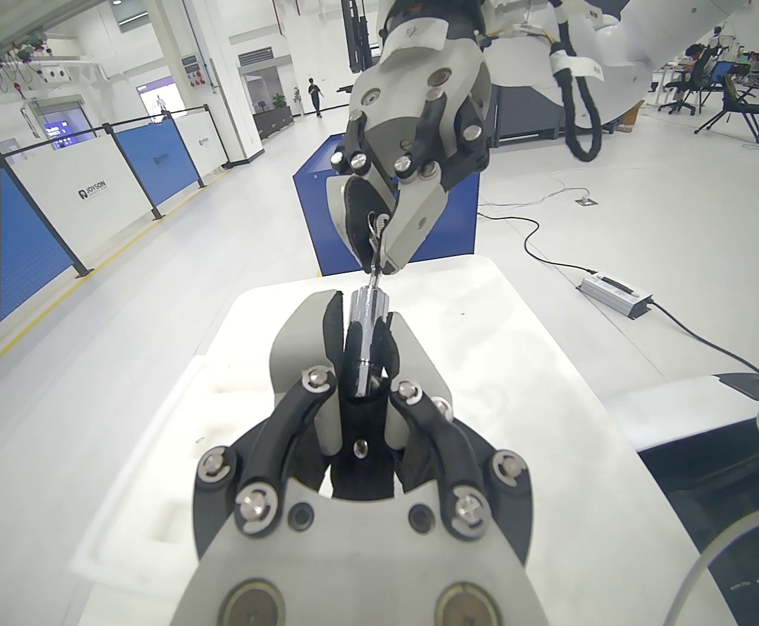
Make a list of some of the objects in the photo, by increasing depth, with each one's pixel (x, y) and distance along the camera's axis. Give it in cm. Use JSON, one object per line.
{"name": "white plastic tray", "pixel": [140, 540], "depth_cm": 26.8}
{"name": "blue partition panel", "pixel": [453, 234], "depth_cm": 68.3}
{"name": "silver power adapter", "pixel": [628, 300], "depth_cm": 117.5}
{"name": "white partition panel", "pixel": [89, 192], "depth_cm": 282.0}
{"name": "blue partition panel", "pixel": [157, 153], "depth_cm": 376.8}
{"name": "white partition panel", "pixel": [197, 130], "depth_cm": 459.8}

